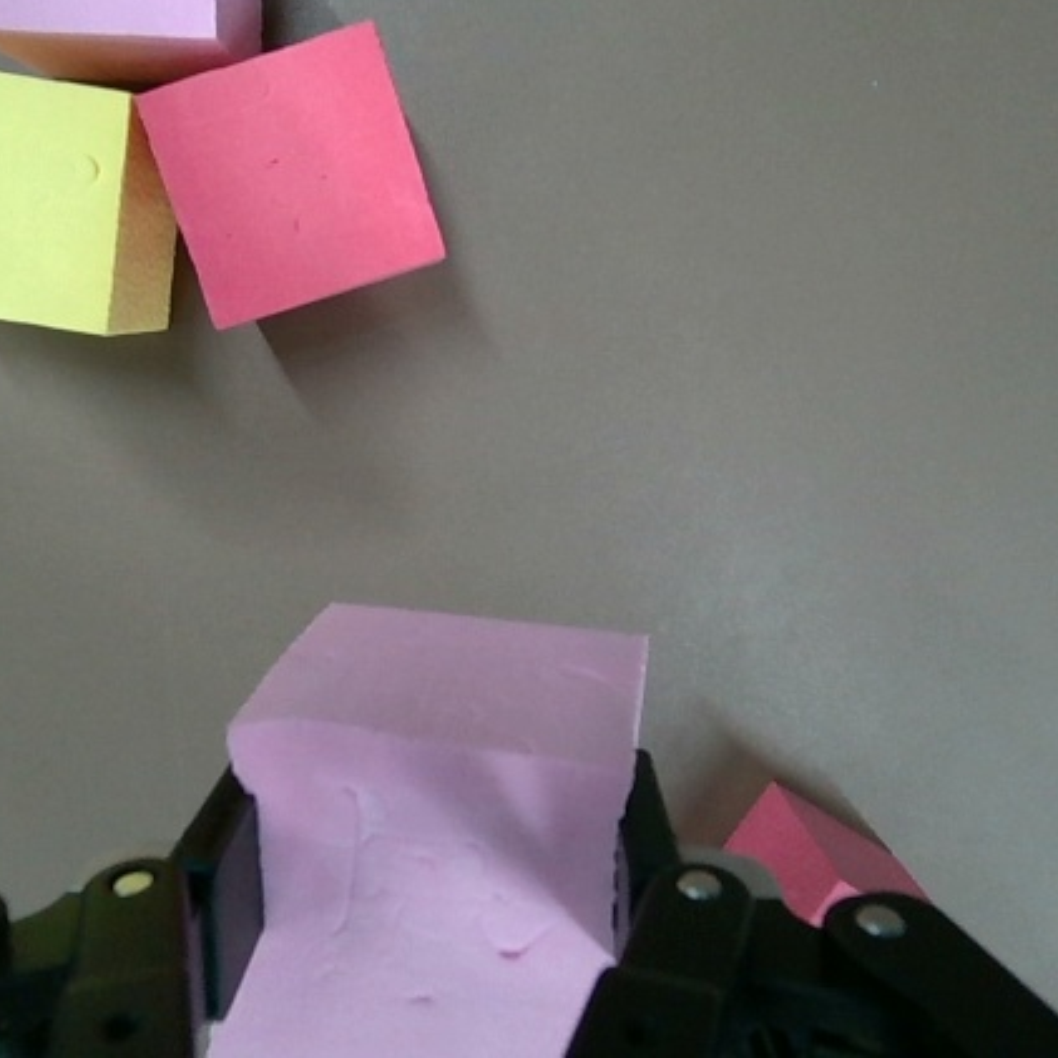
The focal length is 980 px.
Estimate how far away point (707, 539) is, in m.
0.330
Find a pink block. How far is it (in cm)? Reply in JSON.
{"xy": [285, 154], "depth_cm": 23.8}
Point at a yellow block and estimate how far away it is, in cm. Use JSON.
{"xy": [11, 197], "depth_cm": 23.5}
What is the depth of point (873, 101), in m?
0.307
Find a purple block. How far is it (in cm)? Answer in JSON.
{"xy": [436, 762], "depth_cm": 13.4}
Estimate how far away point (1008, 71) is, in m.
0.308
